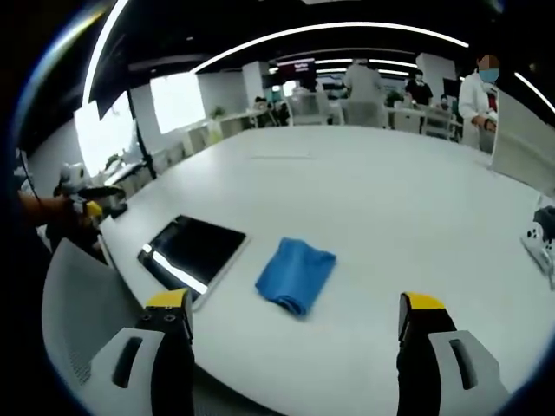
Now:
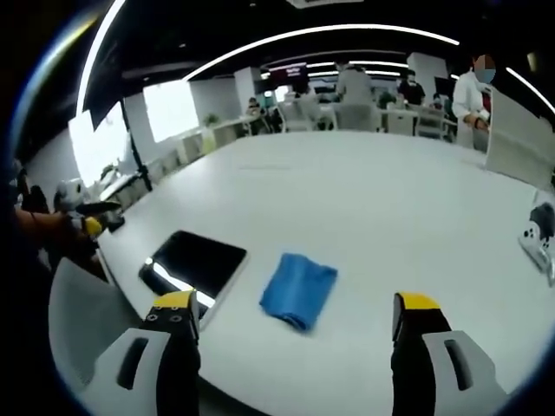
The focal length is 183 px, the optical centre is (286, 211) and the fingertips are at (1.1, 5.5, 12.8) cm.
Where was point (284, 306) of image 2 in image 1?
[281, 289]
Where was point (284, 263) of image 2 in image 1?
[282, 248]
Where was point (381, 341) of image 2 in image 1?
[383, 331]
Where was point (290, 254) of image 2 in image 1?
[290, 239]
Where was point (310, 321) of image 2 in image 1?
[307, 305]
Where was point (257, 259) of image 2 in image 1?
[257, 243]
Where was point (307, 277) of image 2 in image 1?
[306, 262]
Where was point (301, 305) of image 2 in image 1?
[298, 289]
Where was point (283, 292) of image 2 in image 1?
[280, 276]
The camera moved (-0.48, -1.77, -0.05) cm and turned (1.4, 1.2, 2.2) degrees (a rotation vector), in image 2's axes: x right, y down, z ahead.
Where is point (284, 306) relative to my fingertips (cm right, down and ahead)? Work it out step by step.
Same point in image 1: (281, 289)
Lens distortion: too large to triangulate
Depth by eye ≈ 19.6 cm
Right of the camera ≈ -0.2 cm
Down from the camera ≈ 11.2 cm
Offset = (right, down, depth) - fingertips = (-0.2, 11.2, 19.6) - (1.1, 5.5, 12.8) = (-1.3, 5.7, 6.8) cm
Between the fingers? no
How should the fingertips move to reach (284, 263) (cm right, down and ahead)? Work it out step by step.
Same point in image 1: (282, 248)
Lens distortion: too large to triangulate
Depth by eye ≈ 26.3 cm
Right of the camera ≈ -0.4 cm
Down from the camera ≈ 7.7 cm
Offset = (right, down, depth) - fingertips = (-0.4, 7.7, 26.3) - (1.1, 5.5, 12.8) = (-1.5, 2.2, 13.5) cm
Between the fingers? no
